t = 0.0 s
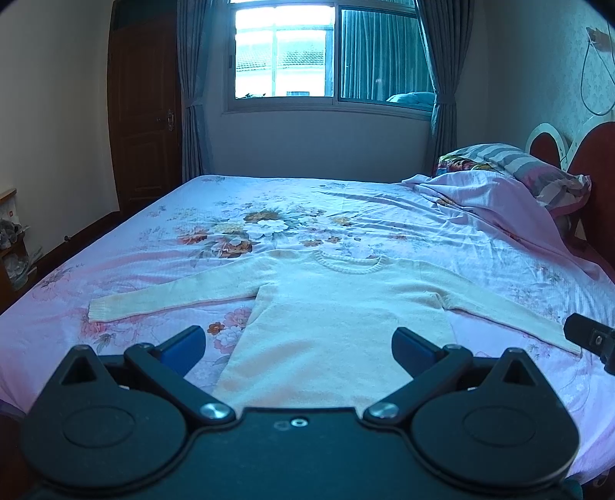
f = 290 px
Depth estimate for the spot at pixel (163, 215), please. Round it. 39 in
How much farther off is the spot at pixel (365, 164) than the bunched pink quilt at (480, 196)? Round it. 44 in
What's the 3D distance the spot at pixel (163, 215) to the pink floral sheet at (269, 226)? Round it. 17 in
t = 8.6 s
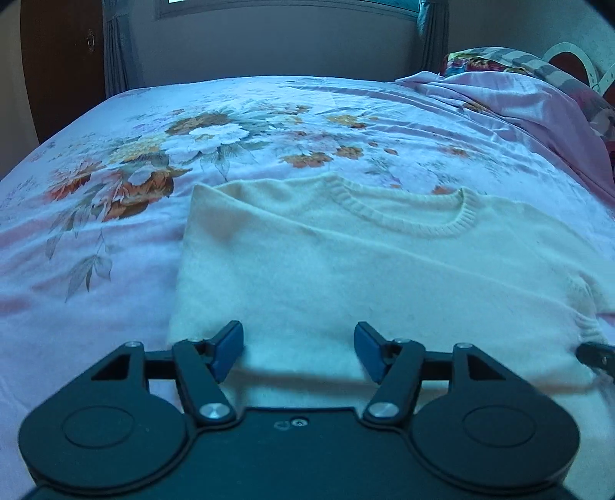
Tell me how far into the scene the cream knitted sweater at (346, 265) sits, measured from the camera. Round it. 8 in
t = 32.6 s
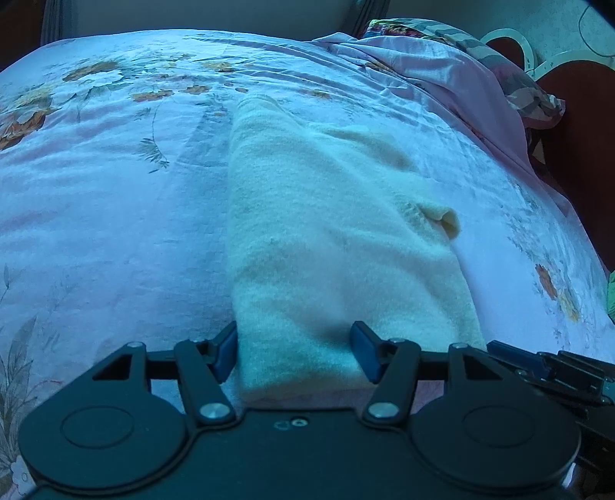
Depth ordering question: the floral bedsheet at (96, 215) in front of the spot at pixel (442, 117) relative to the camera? yes
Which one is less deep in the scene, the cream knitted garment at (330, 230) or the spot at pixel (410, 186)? the cream knitted garment at (330, 230)
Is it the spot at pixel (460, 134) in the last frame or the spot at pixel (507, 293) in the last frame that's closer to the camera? the spot at pixel (507, 293) in the last frame
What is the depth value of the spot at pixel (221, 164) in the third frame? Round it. 9 in
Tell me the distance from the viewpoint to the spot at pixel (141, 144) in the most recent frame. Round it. 9 in
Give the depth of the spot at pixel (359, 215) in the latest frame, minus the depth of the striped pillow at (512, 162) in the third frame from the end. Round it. -28 in
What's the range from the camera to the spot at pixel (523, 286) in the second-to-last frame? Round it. 8 in
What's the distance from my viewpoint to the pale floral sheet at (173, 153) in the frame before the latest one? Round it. 14 in
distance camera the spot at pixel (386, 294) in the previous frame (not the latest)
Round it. 7 in
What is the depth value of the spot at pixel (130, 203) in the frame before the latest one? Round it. 11 in
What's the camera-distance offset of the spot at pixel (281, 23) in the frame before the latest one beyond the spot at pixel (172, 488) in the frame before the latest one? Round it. 46 in
